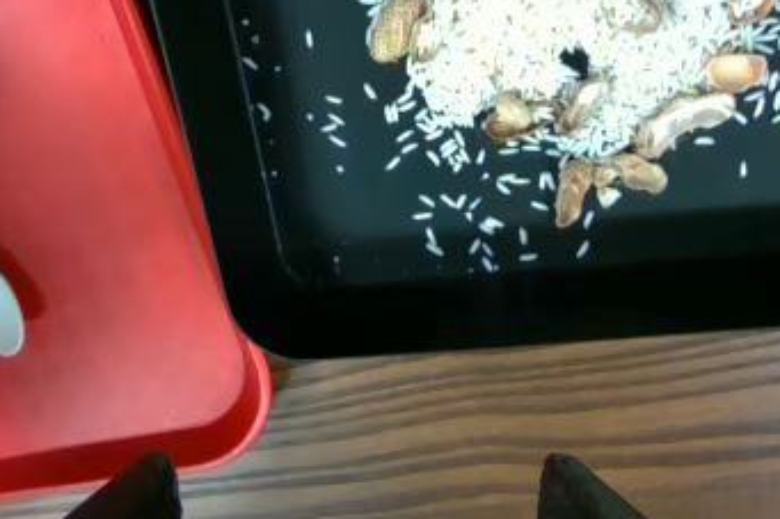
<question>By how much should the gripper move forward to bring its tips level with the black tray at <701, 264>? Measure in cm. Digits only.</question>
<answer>16.3</answer>
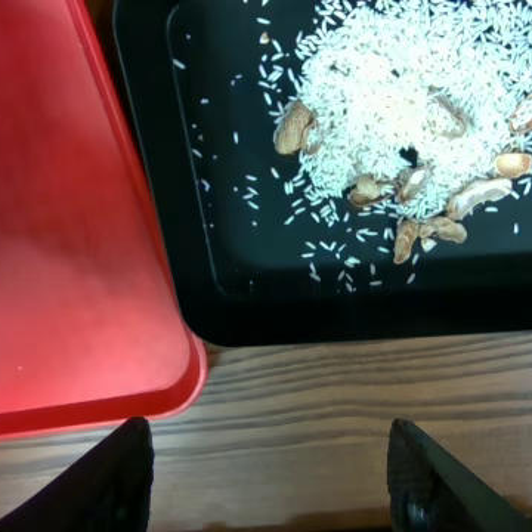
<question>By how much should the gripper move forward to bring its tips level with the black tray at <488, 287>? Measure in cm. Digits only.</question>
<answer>16.4</answer>
